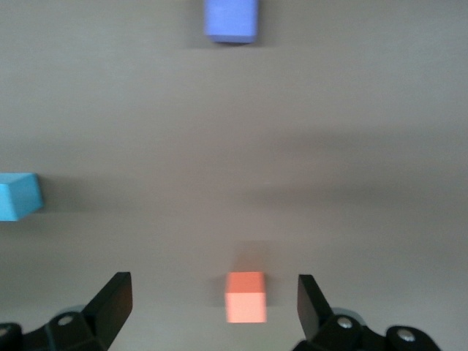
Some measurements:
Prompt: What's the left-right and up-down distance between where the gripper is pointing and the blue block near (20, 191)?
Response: Move 329 millimeters left and 3 millimeters up to align with the blue block near (20, 191).

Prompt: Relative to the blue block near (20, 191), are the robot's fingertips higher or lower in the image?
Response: In the image, the robot's fingertips appear lower than the blue block near (20, 191).

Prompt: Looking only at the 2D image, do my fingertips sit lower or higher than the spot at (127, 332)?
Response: In the 2D image, the fingertips appear higher than the spot at (127, 332).

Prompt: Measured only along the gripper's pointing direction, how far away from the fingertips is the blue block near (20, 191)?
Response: Looks like 286 millimeters.

